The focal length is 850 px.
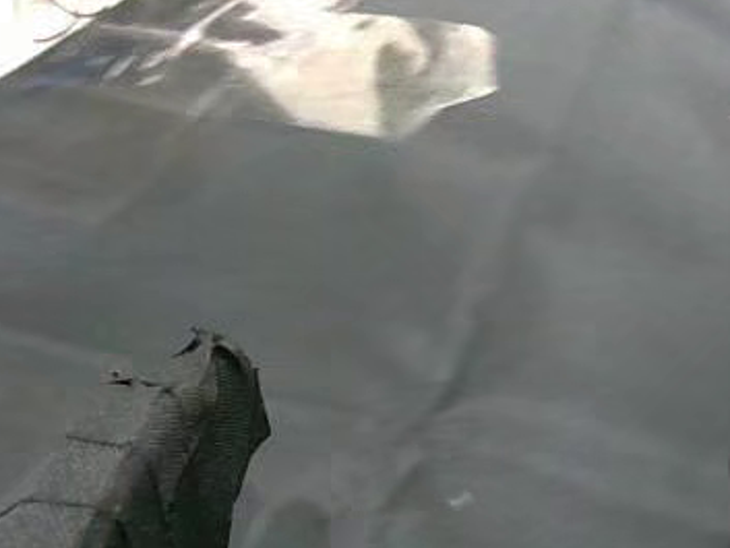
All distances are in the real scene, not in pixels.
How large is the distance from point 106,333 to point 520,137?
0.342 ft

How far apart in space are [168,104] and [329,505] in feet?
0.465

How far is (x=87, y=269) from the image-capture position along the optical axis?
19.3 cm

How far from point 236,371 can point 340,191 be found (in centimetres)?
10.6

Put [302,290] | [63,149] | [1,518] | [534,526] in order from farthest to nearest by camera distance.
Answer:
[63,149], [302,290], [534,526], [1,518]

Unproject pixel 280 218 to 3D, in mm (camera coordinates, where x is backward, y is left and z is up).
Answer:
(-199, 19, 13)

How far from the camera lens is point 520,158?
201 mm

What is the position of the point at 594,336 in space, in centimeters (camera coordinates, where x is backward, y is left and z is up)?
(-15.4, -4.2, -1.2)

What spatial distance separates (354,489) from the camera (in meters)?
0.141

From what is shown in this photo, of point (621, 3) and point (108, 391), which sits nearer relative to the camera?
point (108, 391)

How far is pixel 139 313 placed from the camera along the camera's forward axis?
0.595 feet

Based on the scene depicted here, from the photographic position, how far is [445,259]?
0.586 feet

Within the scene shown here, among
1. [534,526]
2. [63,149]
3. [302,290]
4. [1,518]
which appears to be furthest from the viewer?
[63,149]

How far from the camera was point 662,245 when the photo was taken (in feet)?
0.557

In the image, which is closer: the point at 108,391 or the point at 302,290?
the point at 108,391

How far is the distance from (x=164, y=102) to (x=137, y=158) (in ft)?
0.089

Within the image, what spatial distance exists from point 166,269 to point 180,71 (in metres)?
0.090

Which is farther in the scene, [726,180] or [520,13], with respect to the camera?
[520,13]

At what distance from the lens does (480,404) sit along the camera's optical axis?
0.147m

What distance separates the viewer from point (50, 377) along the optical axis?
17.0 centimetres

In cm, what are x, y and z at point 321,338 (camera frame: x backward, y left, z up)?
(-17.0, 0.8, -1.3)

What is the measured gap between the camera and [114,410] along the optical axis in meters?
0.082

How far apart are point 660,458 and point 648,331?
0.094 ft
